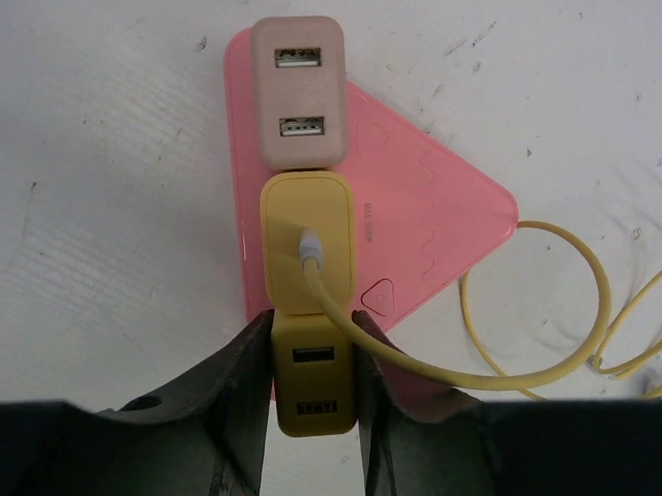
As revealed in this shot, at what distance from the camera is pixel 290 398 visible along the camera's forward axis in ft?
0.400

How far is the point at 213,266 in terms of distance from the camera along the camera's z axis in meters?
0.185

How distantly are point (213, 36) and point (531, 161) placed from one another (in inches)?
6.78

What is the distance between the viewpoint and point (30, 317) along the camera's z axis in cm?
16.8

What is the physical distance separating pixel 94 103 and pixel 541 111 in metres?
0.217

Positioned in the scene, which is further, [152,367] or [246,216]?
[152,367]

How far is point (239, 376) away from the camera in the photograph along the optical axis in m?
0.089

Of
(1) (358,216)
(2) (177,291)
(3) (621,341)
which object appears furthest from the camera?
(3) (621,341)

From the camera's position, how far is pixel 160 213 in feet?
0.575

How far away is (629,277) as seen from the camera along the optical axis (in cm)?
25.3

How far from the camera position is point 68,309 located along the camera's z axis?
6.76 inches

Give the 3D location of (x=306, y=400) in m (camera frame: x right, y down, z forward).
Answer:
(-0.009, 0.045, 0.123)

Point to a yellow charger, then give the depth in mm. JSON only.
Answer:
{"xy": [308, 222], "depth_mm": 115}

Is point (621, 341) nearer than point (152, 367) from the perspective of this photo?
No

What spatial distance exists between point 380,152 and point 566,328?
0.178 m

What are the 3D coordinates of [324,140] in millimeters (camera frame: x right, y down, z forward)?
(-4, -31, 111)

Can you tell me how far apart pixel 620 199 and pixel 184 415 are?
270mm

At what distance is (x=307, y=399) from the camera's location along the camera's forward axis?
0.123 meters
